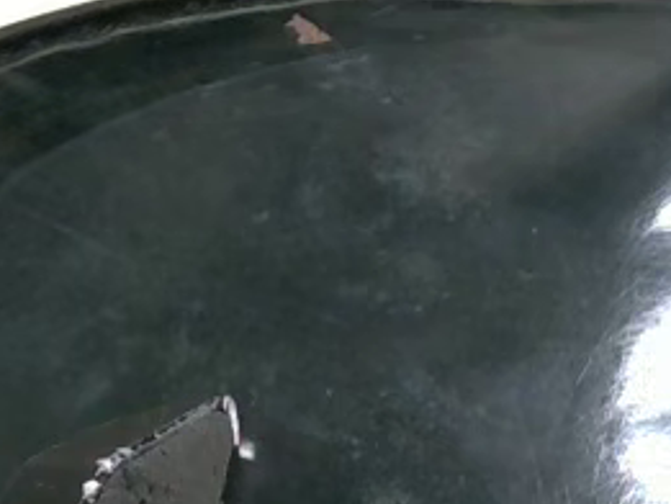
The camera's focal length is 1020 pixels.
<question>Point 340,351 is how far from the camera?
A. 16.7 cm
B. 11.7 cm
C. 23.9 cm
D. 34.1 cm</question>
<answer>B.</answer>
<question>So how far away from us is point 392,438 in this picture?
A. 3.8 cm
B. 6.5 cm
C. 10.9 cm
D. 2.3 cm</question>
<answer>C.</answer>
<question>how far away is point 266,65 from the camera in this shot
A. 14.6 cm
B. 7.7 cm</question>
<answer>A.</answer>
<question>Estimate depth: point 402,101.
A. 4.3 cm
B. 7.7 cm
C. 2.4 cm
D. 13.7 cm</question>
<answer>D.</answer>
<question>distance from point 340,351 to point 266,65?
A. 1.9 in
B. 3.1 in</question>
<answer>A.</answer>
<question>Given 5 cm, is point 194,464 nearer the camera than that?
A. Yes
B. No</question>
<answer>B.</answer>
